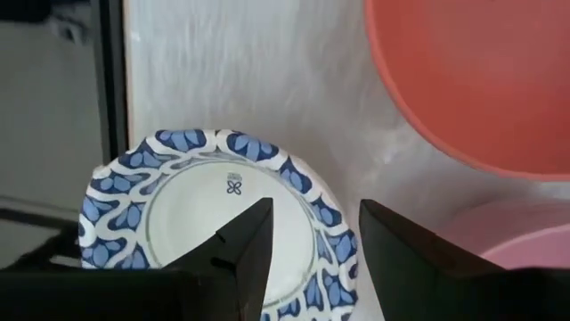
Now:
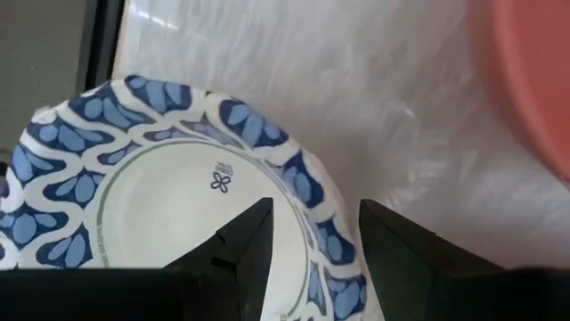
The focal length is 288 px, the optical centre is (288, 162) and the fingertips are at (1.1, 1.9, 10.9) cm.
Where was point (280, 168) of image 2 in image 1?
[278, 172]
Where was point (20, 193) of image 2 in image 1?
[92, 230]
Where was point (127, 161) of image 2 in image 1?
[160, 188]
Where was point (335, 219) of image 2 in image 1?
[322, 197]
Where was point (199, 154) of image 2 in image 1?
[213, 170]
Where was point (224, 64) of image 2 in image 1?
[215, 101]
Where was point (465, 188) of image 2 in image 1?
[413, 156]
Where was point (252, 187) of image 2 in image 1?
[259, 186]
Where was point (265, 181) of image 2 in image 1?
[267, 179]
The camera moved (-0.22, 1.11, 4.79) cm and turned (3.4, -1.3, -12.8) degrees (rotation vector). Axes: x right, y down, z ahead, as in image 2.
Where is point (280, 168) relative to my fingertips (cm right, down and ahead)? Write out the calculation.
In image 1: (278, 172)
Lens distortion: small
Without the rotation = (278, 172) rotated by (-3.4, 1.3, 12.8) degrees = (281, 187)
Parallax in y = 187 − 168 = 19 px
Pixels from centre = 187 − 162 = 25 px
Depth = (focal length × move down − pixels from centre × move ahead) ÷ parallax = (288 × 1.11 − 25 × 4.79) ÷ 19 = (319.68 − 119.75) ÷ 19 = 199.93 ÷ 19 = 10.5 cm
Right of the camera = (x − centre x) × depth ÷ focal length = (280 − 288) × 10.5 ÷ 288 = -0.3 cm
Down from the camera = (y − centre y) × depth ÷ focal length = (168 − 162) × 10.5 ÷ 288 = 0.2 cm
From the fingertips = (right, down, depth) − fingertips = (-0.3, 0.2, 10.5) − (1.1, 1.9, 10.9) = (-1.4, -1.7, -0.4) cm
Between the fingers? maybe
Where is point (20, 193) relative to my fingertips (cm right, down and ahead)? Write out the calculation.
In image 1: (92, 230)
Lens distortion: small
Without the rotation = (92, 230) rotated by (-3.4, 1.3, 12.8) degrees = (87, 202)
Parallax in x = 87 − 20 = 67 px
Pixels from centre = 87 − 288 = -201 px
Depth = (focal length × move right − pixels from centre × move ahead) ÷ parallax = (288 × (-0.22) − (-201) × 4.79) ÷ 67 = (-63.36 − (-962.79)) ÷ 67 = 899.43 ÷ 67 = 13.4 cm
Right of the camera ≈ -12.7 cm
Down from the camera ≈ 1.4 cm
From the fingertips = (right, down, depth) − fingertips = (-12.7, 1.4, 13.4) − (1.1, 1.9, 10.9) = (-13.8, -0.5, 2.5) cm
Between the fingers? no
